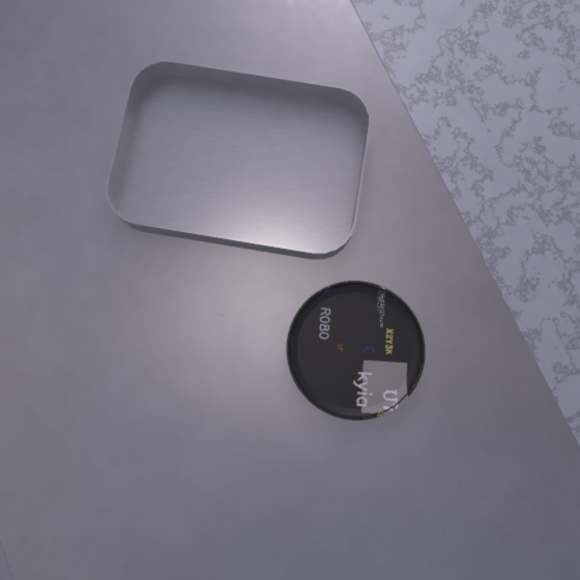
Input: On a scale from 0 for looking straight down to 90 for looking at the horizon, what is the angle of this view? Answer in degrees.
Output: About 10 deg.
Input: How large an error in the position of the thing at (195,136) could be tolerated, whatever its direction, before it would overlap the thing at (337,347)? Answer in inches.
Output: About 1.2 inches.
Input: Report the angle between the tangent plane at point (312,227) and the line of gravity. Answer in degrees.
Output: About 90 deg.
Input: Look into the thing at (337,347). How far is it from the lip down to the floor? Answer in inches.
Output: About 0.3 inches.
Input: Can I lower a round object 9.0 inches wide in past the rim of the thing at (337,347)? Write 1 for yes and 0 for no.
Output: 0
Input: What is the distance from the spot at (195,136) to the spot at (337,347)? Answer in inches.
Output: About 10.8 inches.
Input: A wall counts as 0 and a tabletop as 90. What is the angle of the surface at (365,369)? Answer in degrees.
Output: About 90 deg.
